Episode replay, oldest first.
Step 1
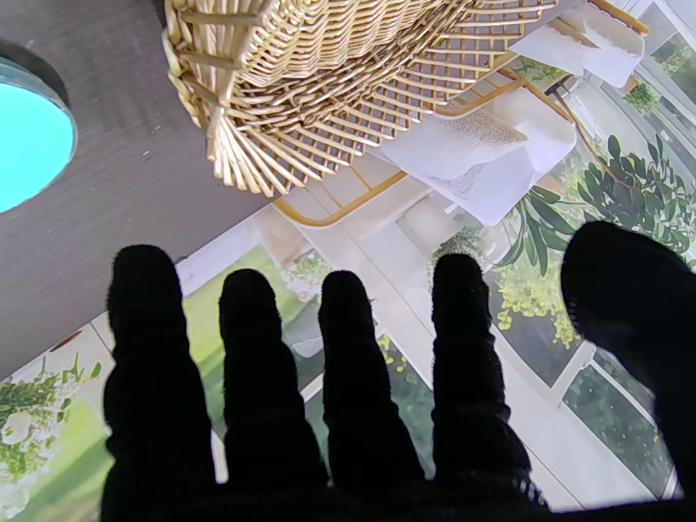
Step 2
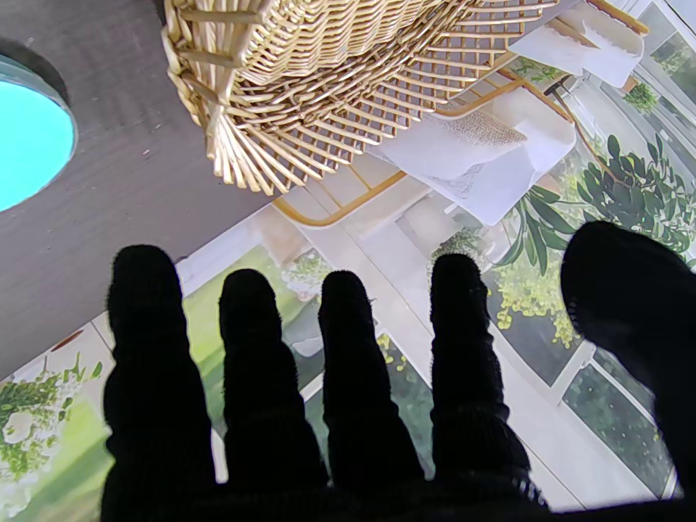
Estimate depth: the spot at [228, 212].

Approximately 45.5 cm.

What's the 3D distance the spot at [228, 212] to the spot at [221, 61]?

approx 33.5 cm

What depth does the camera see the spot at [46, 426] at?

Somewhere near 42.0 cm.

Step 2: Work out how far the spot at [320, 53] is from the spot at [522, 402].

My estimate is 46.4 cm.

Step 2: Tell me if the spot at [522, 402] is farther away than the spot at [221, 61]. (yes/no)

yes

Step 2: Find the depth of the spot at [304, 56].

Approximately 23.7 cm.

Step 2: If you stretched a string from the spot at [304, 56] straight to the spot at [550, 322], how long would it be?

About 49.2 cm.

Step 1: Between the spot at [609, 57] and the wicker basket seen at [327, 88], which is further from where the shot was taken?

It's the spot at [609, 57].

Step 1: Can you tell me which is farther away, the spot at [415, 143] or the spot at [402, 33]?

The spot at [415, 143] is more distant.

